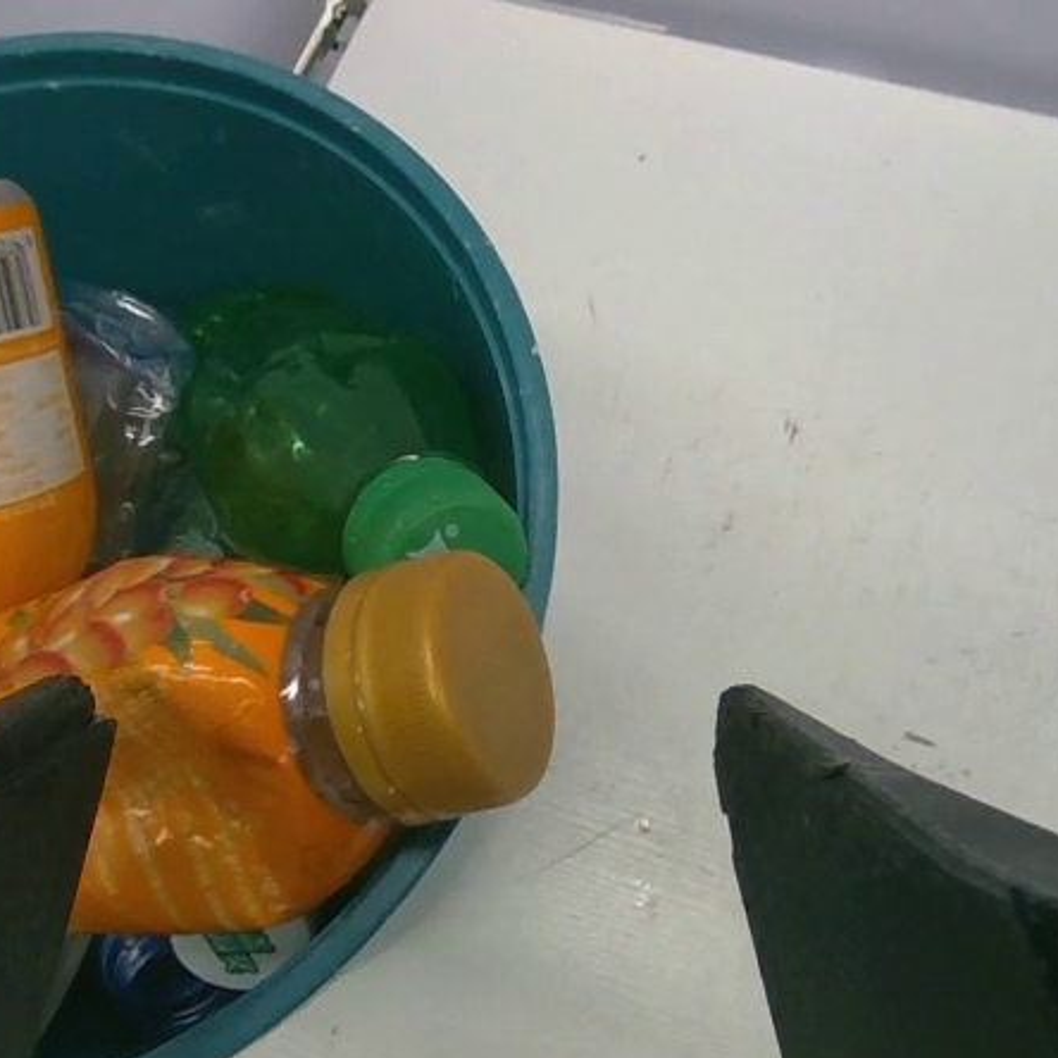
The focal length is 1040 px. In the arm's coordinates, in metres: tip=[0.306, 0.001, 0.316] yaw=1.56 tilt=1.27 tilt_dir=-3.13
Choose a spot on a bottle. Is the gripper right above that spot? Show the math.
Bottle: at (334, 708)
Going straight down, the gripper lands at: (402, 701)
Gap right in the picture ≈ -0.010 m
Gap up in the picture ≈ -0.001 m
Picture right, in the arm's axes = (cos(yaw), sin(yaw)) = (cos(1.56), sin(1.56)) = (0.011, 1.000)
Picture up, in the arm's axes = (-sin(yaw), cos(yaw)) = (-1.000, 0.011)
Move = gap right · picture right + gap up · picture up = -0.010 · (0.011, 1.000) + (-0.001) · (-1.000, 0.011) = (0.001, -0.010) m
Goal = tip + move = (0.306, 0.001) + (0.001, -0.010) = (0.307, -0.009) m
Length of the move = √(0.001² + (-0.010)²) = 0.010 m
Lined up (within 0.02 m)? 0.010 < 0.02, so yes
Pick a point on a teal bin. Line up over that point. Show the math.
Teal bin: at (215, 179)
Going straight down, the gripper lands at: (402, 701)
Gap right in the picture ≈ -0.059 m
Gap up in the picture ≈ 0.157 m
Picture right, in the arm's axes = (cos(yaw), sin(yaw)) = (cos(1.56), sin(1.56)) = (0.011, 1.000)
Picture up, in the arm's axes = (-sin(yaw), cos(yaw)) = (-1.000, 0.011)
Move = gap right · picture right + gap up · picture up = -0.059 · (0.011, 1.000) + 0.157 · (-1.000, 0.011) = (-0.158, -0.057) m
Goal = tip + move = (0.306, 0.001) + (-0.158, -0.057) = (0.148, -0.056) m
Length of the move = √((-0.158)² + (-0.057)²) = 0.168 m
Lined up before the move (within 0.02 m)? 0.168 ≥ 0.02, so no
